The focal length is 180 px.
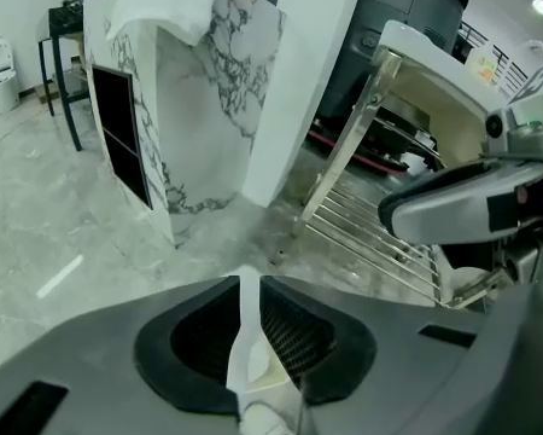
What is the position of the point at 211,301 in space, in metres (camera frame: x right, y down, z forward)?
(-0.027, 0.040, 0.081)

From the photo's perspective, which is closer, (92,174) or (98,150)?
(92,174)

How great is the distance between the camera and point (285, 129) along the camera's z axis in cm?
63.9

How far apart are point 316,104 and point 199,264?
772mm

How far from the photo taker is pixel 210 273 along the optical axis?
64.6 centimetres

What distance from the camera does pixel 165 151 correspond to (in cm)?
33.9

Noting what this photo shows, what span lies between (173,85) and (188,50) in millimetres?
73

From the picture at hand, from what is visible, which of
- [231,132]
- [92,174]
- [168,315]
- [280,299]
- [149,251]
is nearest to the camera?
[168,315]

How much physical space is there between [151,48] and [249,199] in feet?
2.53

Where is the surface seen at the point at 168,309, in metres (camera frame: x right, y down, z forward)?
(-0.042, 0.041, 0.068)

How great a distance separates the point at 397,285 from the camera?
2.834 ft

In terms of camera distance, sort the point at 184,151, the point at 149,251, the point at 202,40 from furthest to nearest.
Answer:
the point at 149,251 > the point at 184,151 > the point at 202,40

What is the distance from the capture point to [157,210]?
51.8 cm

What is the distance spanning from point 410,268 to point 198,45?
52.05 inches

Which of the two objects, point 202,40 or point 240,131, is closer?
point 202,40

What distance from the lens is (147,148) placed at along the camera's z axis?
13.35 inches

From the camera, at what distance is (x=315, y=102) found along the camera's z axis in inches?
23.48

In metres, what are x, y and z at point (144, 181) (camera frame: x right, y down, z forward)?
(-0.364, -0.093, 0.441)

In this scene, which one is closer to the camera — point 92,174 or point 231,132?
point 231,132

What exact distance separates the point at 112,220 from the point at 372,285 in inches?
47.30

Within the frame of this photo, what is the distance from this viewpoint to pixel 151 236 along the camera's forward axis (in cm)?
64.2

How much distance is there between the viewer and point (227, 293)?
94mm

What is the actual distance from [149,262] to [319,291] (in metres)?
0.69
